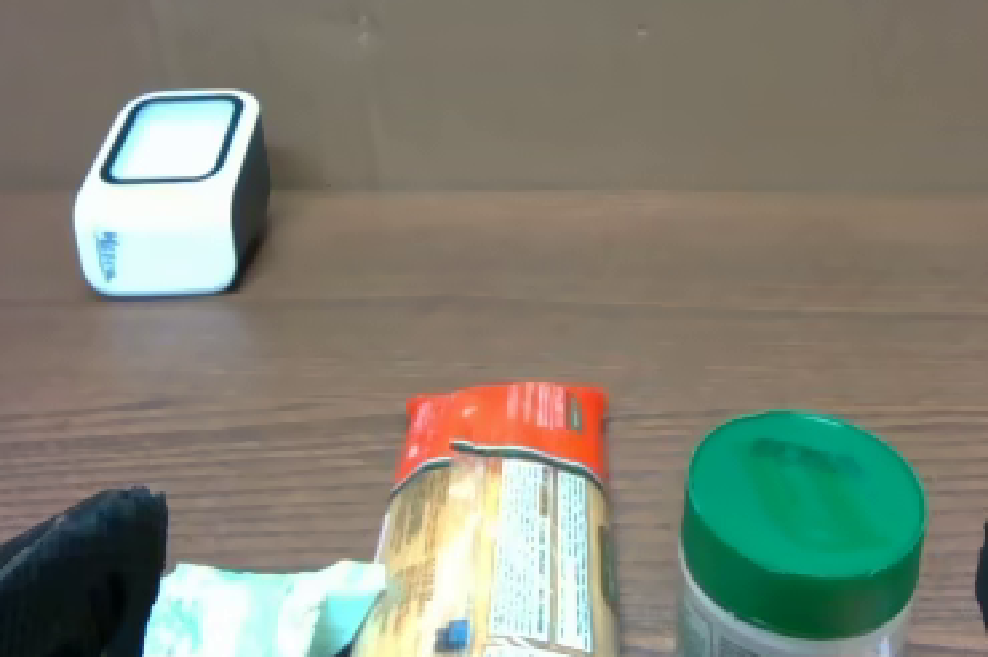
how wide the green cap is?
1) 61 millimeters
2) 14 millimeters
3) 29 millimeters
1
What's the camera depth reading for the green cap?
1) 90 millimeters
2) 145 millimeters
3) 235 millimeters
3
